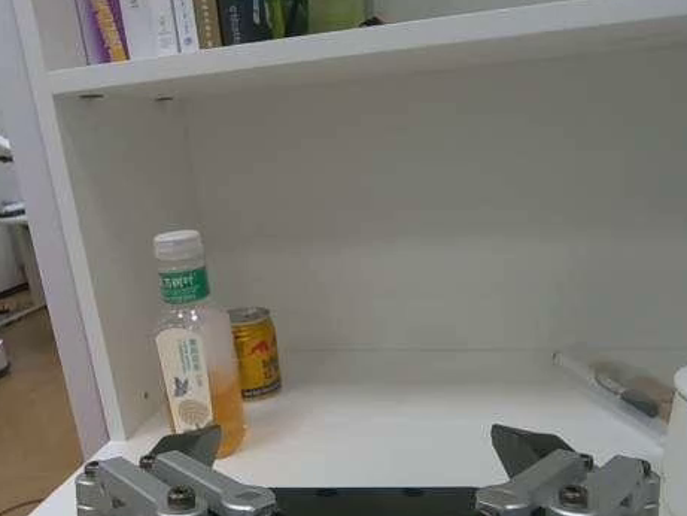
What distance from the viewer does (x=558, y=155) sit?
646 millimetres

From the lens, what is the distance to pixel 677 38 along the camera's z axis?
537 mm

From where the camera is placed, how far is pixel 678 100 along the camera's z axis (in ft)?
2.009

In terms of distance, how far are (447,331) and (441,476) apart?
0.893ft

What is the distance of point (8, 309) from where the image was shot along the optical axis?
3.835 m

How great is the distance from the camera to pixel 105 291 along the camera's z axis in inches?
21.28

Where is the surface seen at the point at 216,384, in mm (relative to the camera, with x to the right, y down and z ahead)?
(-111, 110, 502)

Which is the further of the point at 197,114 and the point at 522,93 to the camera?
the point at 197,114

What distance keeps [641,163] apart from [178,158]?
0.515m

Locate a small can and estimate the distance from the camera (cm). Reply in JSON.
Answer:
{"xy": [252, 352], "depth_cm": 60.8}

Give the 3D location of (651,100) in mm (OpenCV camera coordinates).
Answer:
(315, -160, 617)

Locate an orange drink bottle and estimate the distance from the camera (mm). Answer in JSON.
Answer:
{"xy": [190, 346], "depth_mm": 488}

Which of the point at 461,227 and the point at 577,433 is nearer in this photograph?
the point at 577,433

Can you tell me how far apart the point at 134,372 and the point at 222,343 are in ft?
0.437

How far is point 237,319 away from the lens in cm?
61.5

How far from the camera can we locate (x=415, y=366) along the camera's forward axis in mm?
680

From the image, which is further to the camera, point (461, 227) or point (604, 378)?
point (461, 227)

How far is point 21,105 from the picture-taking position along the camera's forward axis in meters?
0.759

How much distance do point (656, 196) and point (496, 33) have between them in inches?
13.05
